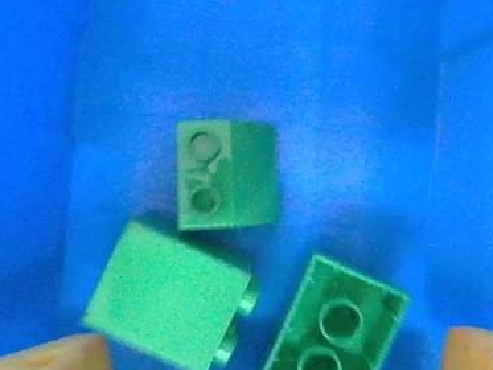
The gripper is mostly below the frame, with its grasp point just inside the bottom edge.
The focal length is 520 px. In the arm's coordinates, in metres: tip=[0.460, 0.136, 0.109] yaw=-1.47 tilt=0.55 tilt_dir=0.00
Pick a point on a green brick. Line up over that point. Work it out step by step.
Green brick: at (171, 292)
Spot straight below the gripper: (263, 300)
Error right in the image ≈ -0.026 m
Error up in the image ≈ 0.005 m
Image right, in the arm's axes = (cos(yaw), sin(yaw)) = (cos(-1.47), sin(-1.47)) = (0.101, -0.995)
Image up, in the arm's axes = (-sin(yaw), cos(yaw)) = (0.995, 0.101)
Move = error right × image right + error up × image up = -0.026 × (0.101, -0.995) + 0.005 × (0.995, 0.101) = (0.002, 0.026) m
Goal = tip + move = (0.460, 0.136) + (0.002, 0.026) = (0.462, 0.162) m
Distance to move = √(0.002² + 0.026²) = 0.026 m
Lined up before the move (within 0.02 m)? 0.026 ≥ 0.02, so no
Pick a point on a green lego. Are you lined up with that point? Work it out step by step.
Green lego: at (344, 317)
Spot straight below the gripper: (263, 300)
Error right in the image ≈ 0.025 m
Error up in the image ≈ -0.007 m
Image right, in the arm's axes = (cos(yaw), sin(yaw)) = (cos(-1.47), sin(-1.47)) = (0.101, -0.995)
Image up, in the arm's axes = (-sin(yaw), cos(yaw)) = (0.995, 0.101)
Move = error right × image right + error up × image up = 0.025 × (0.101, -0.995) + (-0.007) × (0.995, 0.101) = (-0.004, -0.026) m
Goal = tip + move = (0.460, 0.136) + (-0.004, -0.026) = (0.456, 0.110) m
Distance to move = √((-0.004)² + (-0.026)²) = 0.026 m
Lined up (within 0.02 m)? 0.026 ≥ 0.02, so no
